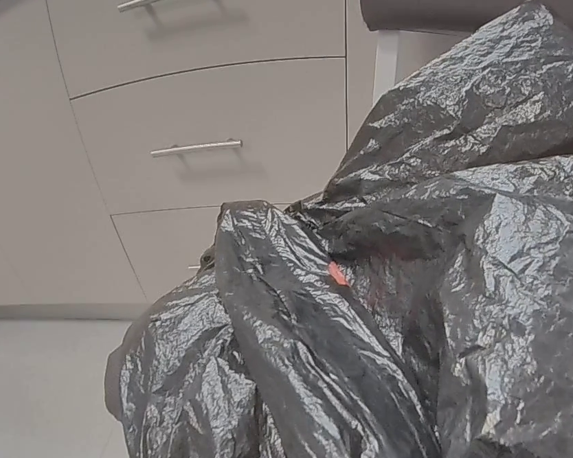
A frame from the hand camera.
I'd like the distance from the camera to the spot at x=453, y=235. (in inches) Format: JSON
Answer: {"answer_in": 5.7}
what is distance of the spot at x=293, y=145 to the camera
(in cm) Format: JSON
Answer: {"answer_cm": 56.0}
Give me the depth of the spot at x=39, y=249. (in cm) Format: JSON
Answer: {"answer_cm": 76.7}
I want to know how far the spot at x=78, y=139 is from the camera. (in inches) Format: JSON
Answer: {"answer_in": 24.2}
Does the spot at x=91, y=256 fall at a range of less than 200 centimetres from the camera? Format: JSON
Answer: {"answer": true}
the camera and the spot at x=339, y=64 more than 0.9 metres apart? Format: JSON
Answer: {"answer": false}
